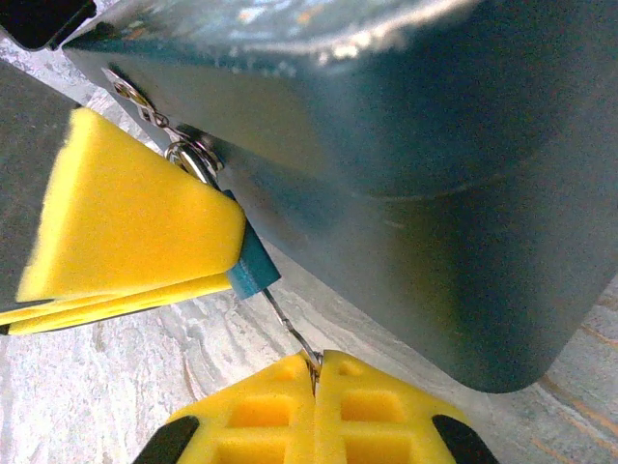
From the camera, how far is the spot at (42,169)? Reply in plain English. The spot at (42,169) sits about 0.065 m away.
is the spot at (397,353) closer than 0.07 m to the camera No
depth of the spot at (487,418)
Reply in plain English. Its depth is about 0.096 m.
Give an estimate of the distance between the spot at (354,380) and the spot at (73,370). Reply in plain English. Close to 0.221 m.
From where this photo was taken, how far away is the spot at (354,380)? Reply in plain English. It's about 0.077 m away.
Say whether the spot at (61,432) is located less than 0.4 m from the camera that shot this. Yes
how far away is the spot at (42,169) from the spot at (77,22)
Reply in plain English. I get 0.091 m.
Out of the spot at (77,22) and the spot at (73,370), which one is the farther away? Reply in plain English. The spot at (73,370) is further.
